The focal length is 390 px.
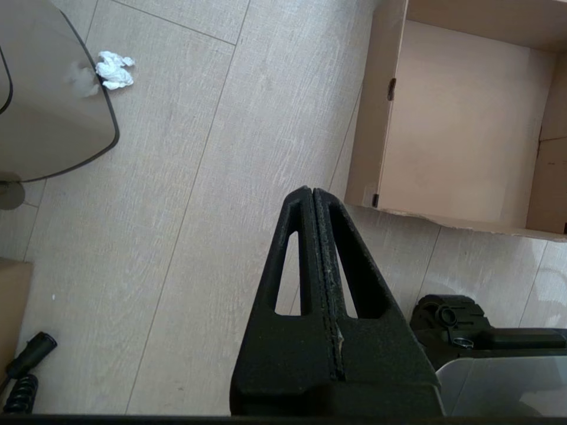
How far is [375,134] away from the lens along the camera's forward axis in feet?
1.830

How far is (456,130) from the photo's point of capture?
2.195 feet

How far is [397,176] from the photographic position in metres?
0.659

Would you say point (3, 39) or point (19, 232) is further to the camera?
point (19, 232)

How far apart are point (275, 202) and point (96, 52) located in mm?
355

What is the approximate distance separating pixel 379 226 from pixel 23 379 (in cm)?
61.3

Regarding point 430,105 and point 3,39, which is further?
point 430,105

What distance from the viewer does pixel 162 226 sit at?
2.014ft

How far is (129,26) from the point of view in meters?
0.580

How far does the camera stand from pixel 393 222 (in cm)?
66.9

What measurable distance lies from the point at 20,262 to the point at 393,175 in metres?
0.599

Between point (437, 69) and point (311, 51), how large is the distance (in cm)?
21.9

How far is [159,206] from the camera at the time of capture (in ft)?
2.004

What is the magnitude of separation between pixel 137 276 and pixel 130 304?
0.047 metres

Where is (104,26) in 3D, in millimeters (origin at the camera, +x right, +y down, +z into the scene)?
(-269, -279, 574)

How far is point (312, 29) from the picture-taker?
62.5 centimetres

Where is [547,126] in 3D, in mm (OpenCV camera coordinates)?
(468, -152, 685)

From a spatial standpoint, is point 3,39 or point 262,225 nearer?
point 3,39

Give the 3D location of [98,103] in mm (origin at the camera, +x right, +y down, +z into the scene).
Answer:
(-253, -150, 525)

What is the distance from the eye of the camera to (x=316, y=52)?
630mm
